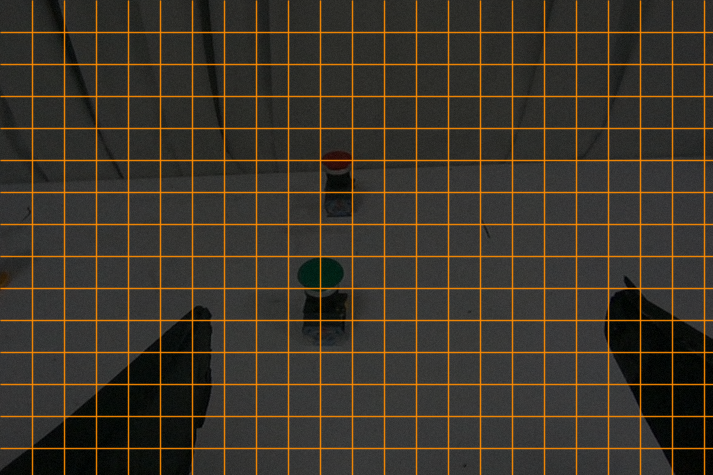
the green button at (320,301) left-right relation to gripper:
Left.
